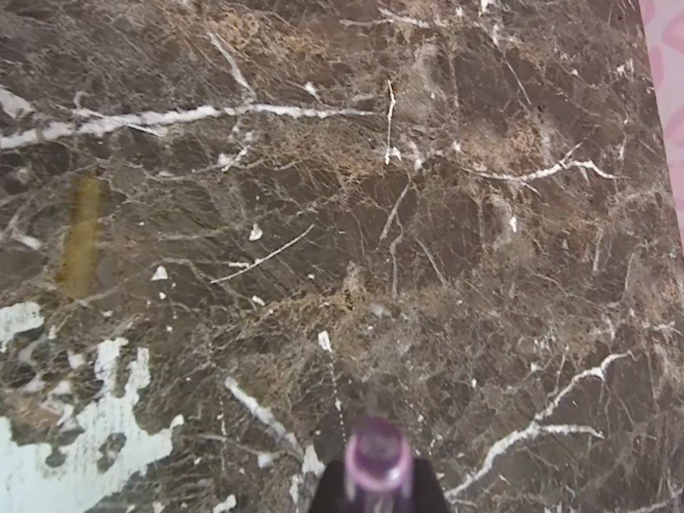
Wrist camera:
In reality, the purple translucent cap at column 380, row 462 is 10 millimeters wide.
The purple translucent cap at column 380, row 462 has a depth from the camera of 80 millimeters.
